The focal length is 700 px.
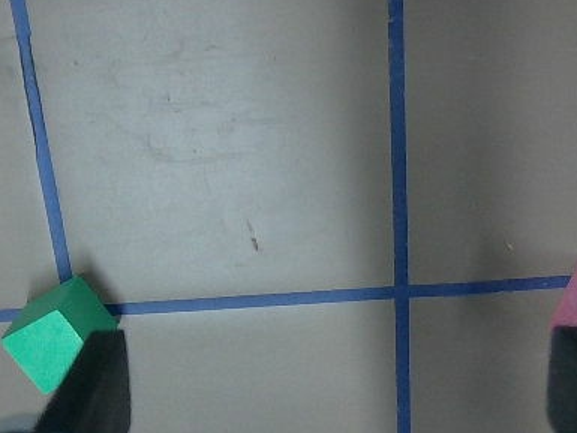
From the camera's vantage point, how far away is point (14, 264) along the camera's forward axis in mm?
496

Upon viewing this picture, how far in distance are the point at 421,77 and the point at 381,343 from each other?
0.642 feet

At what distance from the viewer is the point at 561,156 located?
462 mm

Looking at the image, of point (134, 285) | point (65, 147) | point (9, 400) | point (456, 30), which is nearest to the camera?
point (456, 30)

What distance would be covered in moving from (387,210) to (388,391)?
144mm

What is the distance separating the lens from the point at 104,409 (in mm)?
128

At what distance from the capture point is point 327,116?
45.4 cm

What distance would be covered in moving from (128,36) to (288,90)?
107 mm

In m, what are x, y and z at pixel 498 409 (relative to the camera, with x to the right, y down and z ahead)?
(0.157, 0.144, 0.536)

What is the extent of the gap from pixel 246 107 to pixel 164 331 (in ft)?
0.583

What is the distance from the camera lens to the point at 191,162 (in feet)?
1.532

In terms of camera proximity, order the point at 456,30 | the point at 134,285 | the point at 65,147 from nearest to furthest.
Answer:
the point at 456,30 → the point at 65,147 → the point at 134,285

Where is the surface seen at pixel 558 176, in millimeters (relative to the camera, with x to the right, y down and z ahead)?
(180, -27, 467)

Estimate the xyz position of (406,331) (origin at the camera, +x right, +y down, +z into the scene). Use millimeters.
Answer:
(85, 83, 512)

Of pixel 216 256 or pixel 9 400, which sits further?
pixel 9 400

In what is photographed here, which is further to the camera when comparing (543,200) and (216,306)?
(216,306)

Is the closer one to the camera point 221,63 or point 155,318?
point 221,63

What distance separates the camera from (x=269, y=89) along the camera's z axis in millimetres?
448

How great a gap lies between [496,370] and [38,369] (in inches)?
12.67

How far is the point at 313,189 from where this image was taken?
0.473m

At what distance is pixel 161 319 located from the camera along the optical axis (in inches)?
20.12

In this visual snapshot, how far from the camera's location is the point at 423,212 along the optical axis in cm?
47.8

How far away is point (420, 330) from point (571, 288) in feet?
0.355
